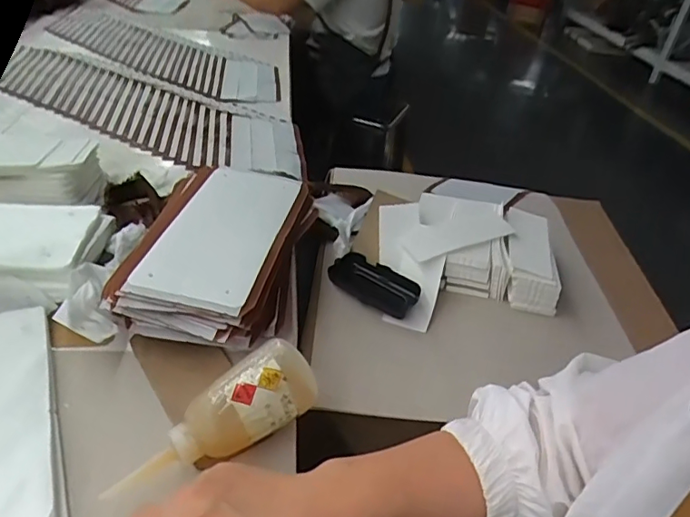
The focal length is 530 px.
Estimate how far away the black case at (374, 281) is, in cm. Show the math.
Opposite edges: (333, 264), (415, 305)
Physical size ≈ 11.0 cm
Apparent size = √((415 - 333)² + (305 - 264)²) = 92 px
Depth = focal length × physical size / apparent size = 530 × 11.0 / 92 = 63.4 cm
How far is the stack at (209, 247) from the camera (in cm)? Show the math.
Opposite edges: (102, 292), (288, 291)
Physical size ≈ 20.4 cm
Apparent size = √((288 - 102)² + (292 - 291)²) = 186 px
Depth = focal length × physical size / apparent size = 530 × 20.4 / 186 = 58.1 cm
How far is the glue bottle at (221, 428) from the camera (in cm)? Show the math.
Opposite edges: (101, 499), (304, 357)
Physical size ≈ 19.5 cm
Apparent size = √((304 - 101)² + (499 - 357)²) = 248 px
Depth = focal length × physical size / apparent size = 530 × 19.5 / 248 = 41.7 cm
